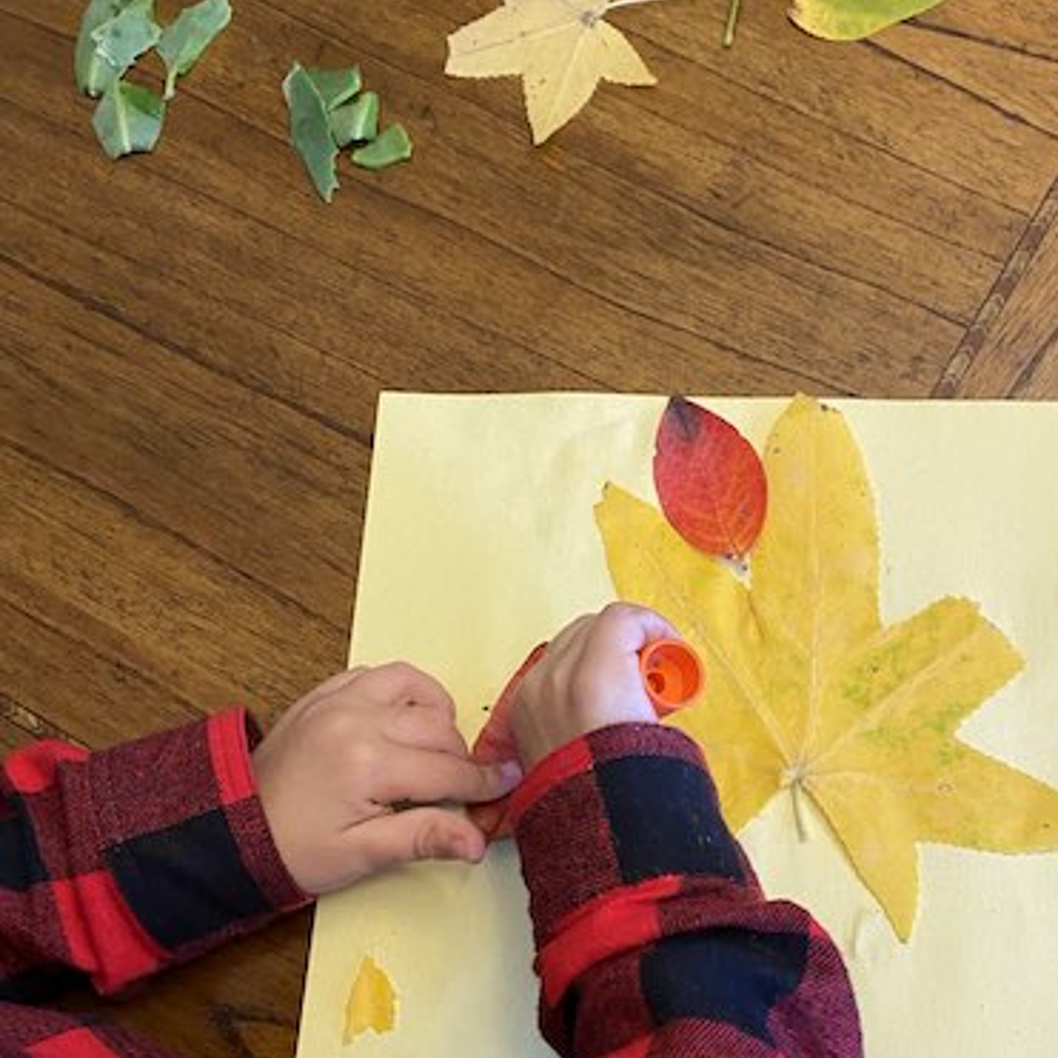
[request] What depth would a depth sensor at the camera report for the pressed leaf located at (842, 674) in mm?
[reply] ~813 millimetres
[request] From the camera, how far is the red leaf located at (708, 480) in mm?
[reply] ~840 millimetres
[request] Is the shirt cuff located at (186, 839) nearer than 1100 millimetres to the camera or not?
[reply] yes
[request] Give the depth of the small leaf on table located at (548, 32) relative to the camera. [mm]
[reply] ~896 millimetres
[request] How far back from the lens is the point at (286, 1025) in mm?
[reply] ~808 millimetres
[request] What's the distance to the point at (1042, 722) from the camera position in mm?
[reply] ~803 millimetres
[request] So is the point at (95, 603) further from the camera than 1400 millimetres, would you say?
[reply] no
